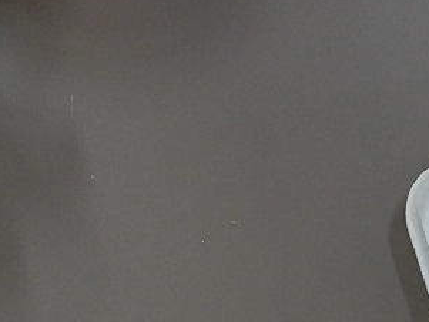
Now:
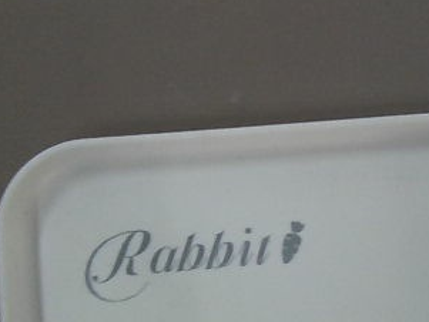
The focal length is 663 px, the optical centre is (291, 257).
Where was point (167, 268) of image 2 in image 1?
out of view
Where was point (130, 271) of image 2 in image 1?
out of view
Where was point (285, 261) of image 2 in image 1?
out of view
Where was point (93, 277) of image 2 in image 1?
out of view
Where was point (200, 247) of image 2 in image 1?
out of view
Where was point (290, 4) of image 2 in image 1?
out of view
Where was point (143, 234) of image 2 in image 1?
out of view
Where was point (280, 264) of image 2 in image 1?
out of view
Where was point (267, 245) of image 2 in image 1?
out of view
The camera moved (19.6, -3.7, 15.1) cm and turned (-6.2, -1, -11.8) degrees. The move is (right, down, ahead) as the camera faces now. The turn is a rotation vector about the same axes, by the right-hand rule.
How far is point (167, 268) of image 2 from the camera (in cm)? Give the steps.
Match in image 1: out of view, so can't triangulate
Depth ≈ 26.4 cm
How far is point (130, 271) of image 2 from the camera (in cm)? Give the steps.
Match in image 1: out of view, so can't triangulate
Depth ≈ 26.4 cm
